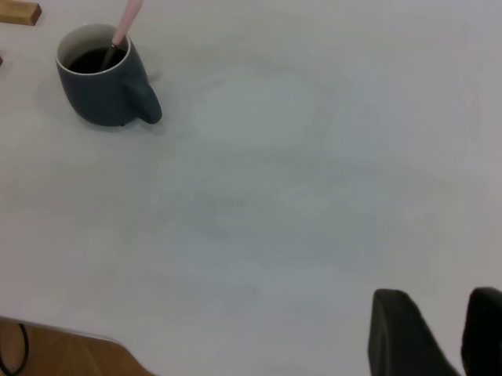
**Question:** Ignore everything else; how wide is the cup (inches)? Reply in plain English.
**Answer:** 3.6 inches or so.

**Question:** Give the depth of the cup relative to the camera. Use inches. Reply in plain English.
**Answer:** It's about 20.4 inches away.

